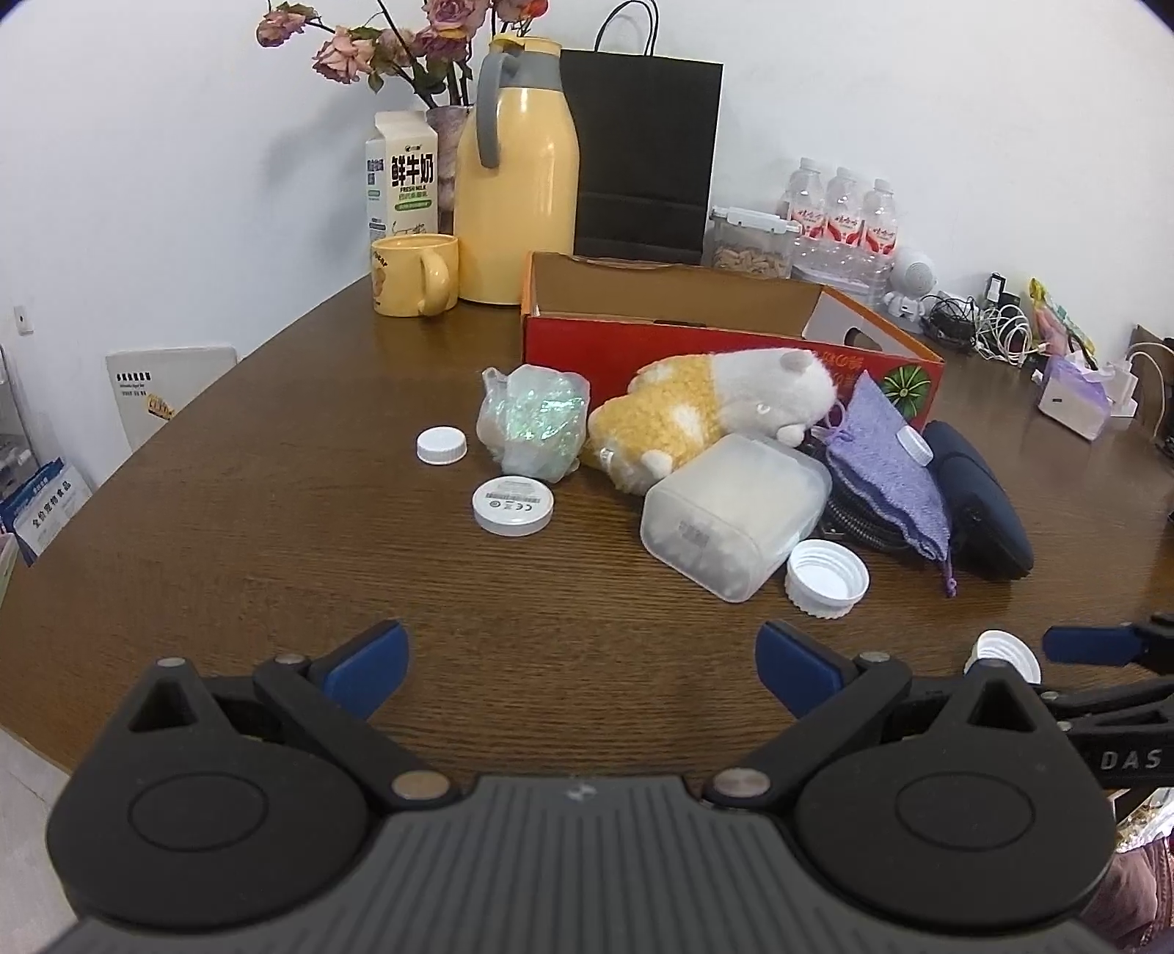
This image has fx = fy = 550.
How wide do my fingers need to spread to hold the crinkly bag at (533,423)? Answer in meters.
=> 0.055 m.
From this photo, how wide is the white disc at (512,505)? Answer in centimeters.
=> 4.0 cm.
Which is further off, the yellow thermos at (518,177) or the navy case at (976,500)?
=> The yellow thermos.
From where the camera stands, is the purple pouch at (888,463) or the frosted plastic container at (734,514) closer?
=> The frosted plastic container.
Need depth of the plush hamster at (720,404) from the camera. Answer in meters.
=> 0.284 m.
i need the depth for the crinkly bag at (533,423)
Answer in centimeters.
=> 27.0 cm.
